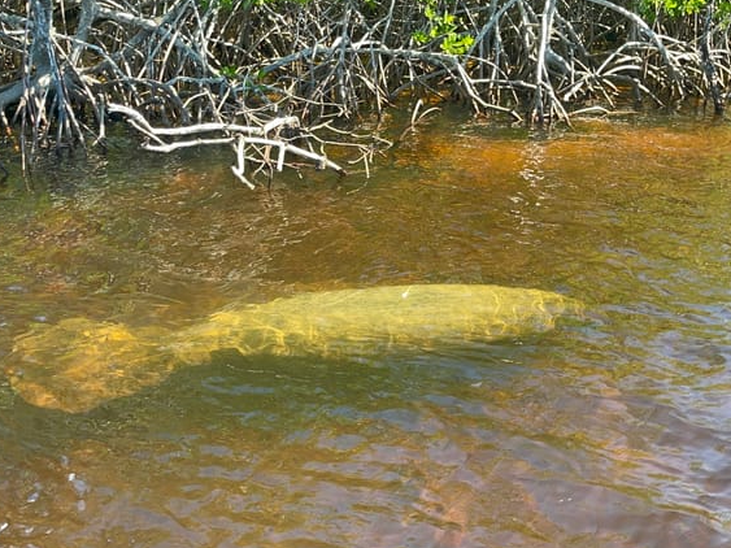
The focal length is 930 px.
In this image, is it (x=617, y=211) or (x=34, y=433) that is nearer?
(x=34, y=433)

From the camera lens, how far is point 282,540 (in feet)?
9.55

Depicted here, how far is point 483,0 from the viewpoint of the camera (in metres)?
10.4

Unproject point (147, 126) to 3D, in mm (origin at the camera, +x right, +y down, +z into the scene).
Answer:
(-1598, -1078, 6770)

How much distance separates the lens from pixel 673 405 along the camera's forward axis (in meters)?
3.73

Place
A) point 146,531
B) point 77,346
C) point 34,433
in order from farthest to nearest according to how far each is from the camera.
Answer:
point 77,346
point 34,433
point 146,531

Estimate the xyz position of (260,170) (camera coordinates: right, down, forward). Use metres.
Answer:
(-0.83, -0.81, 7.33)

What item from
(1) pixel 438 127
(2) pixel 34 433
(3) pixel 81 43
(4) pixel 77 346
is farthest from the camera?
(1) pixel 438 127

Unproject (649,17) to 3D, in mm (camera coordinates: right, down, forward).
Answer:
(3231, -2916, 10733)

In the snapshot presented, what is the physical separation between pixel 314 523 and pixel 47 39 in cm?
536

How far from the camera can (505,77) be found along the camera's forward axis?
9.94 m

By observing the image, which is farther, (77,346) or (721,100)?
(721,100)

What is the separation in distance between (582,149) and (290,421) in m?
5.27

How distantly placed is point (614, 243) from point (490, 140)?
3079mm

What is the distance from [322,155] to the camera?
23.4 ft

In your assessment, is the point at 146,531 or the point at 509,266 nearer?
the point at 146,531

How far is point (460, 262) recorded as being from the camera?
5495mm

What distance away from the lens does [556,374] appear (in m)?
4.00

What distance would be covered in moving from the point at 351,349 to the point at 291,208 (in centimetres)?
261

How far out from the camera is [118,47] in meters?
9.14

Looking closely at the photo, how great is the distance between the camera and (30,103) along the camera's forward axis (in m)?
7.27

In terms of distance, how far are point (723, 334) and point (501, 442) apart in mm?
1510

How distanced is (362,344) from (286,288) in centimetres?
99
